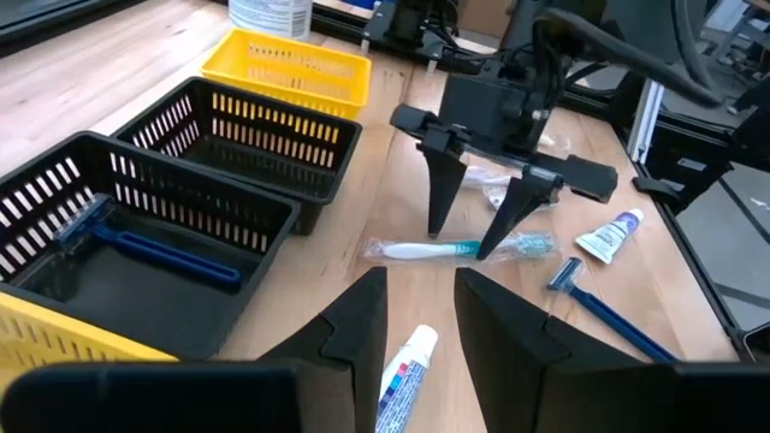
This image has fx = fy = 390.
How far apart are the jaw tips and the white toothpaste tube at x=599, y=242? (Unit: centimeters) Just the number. 33.3
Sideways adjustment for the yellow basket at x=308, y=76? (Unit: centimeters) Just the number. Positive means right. -10.3
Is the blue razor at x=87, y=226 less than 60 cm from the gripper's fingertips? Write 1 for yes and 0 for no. 1
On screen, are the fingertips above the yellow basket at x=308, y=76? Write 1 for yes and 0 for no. 0
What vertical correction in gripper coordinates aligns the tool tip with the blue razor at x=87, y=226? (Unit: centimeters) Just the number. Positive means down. 3.6
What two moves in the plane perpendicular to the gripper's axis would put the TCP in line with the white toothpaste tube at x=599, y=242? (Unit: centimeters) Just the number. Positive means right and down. (19.6, 9.4)
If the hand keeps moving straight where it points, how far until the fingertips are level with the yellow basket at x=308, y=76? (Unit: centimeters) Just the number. 37.9
